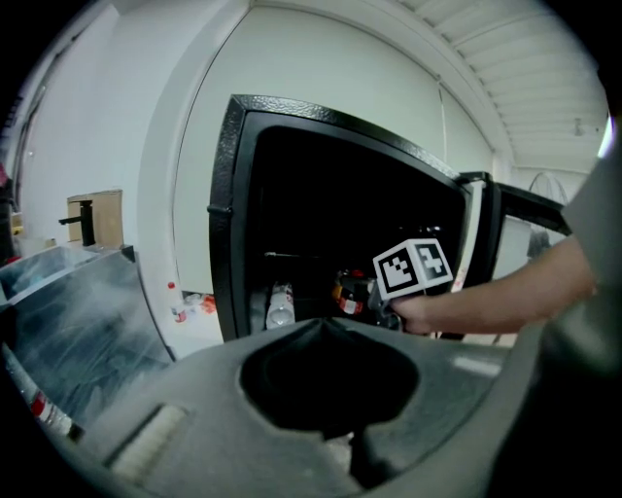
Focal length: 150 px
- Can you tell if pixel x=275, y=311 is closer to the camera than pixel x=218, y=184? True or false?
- false
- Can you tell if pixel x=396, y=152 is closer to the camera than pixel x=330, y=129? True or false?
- false
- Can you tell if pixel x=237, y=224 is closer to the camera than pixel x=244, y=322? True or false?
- true
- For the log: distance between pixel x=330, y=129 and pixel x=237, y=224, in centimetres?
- approximately 13.5 centimetres
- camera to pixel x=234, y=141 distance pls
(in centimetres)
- approximately 11.2 centimetres
